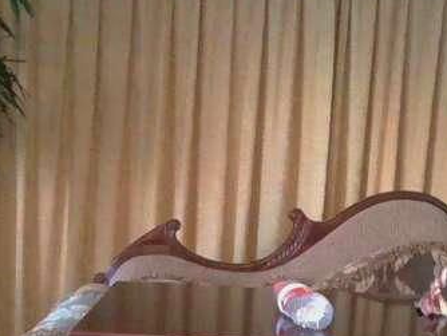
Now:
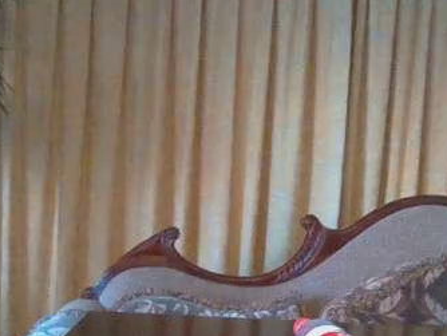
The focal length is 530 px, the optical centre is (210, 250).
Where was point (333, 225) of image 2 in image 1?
[318, 217]
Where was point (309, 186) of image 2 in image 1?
[297, 183]
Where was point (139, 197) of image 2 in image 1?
[143, 193]
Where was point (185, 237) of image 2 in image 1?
[185, 228]
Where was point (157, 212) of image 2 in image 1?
[158, 206]
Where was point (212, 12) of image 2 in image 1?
[208, 25]
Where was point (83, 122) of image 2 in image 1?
[92, 125]
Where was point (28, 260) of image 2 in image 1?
[42, 250]
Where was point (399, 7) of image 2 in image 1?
[378, 21]
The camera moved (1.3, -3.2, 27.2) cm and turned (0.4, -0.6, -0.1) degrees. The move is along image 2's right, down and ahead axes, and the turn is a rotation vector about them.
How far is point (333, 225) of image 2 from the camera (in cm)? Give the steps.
Same point in image 1: (318, 217)
Lens distortion: small
Corrected for the turn = (318, 217) rotated by (-0.4, 0.6, 0.1) degrees = (324, 221)
Disparity in x = 324 - 333 = -9 px, too small to triangulate
Depth: about 259.3 cm
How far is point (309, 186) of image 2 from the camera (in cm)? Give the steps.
Same point in image 1: (297, 183)
Lens distortion: small
Corrected for the turn = (297, 183) rotated by (-0.4, 0.6, 0.1) degrees = (303, 187)
Disparity in x = 303 - 309 = -6 px, too small to triangulate
Depth: about 265.0 cm
